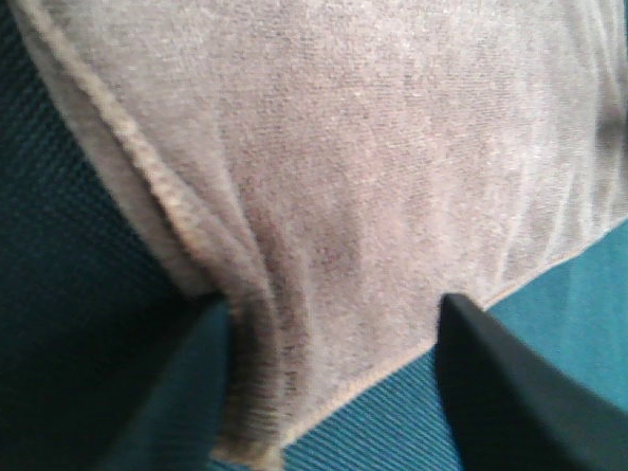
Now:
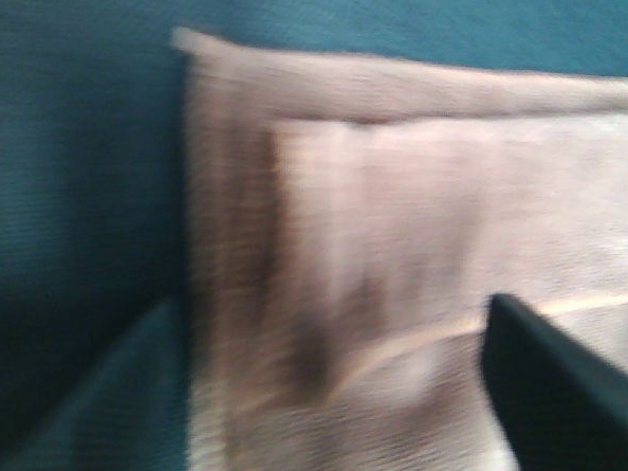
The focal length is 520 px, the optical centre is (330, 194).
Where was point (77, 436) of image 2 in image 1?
on the gripper
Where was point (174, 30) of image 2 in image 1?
out of view
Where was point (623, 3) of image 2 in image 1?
out of view
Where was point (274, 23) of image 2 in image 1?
out of view
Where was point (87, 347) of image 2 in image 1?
on the gripper
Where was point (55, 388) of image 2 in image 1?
on the gripper
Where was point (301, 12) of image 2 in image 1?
out of view
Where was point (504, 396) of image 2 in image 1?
on the gripper
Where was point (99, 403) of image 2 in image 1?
on the gripper
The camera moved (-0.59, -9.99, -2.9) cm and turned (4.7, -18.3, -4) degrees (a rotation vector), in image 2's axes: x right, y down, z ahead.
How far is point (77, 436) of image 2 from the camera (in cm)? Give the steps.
Match in image 1: it moves with the camera, so can't triangulate
Depth ~ 7.4 cm
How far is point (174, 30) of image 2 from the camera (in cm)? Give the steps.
Match in image 1: out of view, so can't triangulate
Depth ~ 11.7 cm
